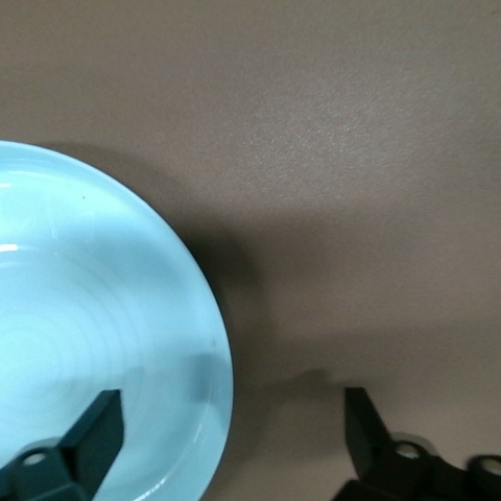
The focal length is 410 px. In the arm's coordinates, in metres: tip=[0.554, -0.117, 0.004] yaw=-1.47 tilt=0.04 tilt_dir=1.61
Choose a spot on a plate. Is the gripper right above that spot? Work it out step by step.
Plate: pixel (64, 292)
Going straight down, the gripper lands at: (234, 397)
Gap right in the picture ≈ -0.072 m
Gap up in the picture ≈ 0.041 m
Picture right, in the arm's axes = (cos(yaw), sin(yaw)) = (cos(-1.47), sin(-1.47)) = (0.101, -0.995)
Picture up, in the arm's axes = (-sin(yaw), cos(yaw)) = (0.995, 0.101)
Move = gap right × picture right + gap up × picture up = -0.072 × (0.101, -0.995) + 0.041 × (0.995, 0.101) = (0.034, 0.076) m
Target = tip + move = (0.554, -0.117) + (0.034, 0.076) = (0.588, -0.041) m
Length of the move = √(0.034² + 0.076²) = 0.083 m
Lined up (within 0.02 m)? 0.083 ≥ 0.02, so no
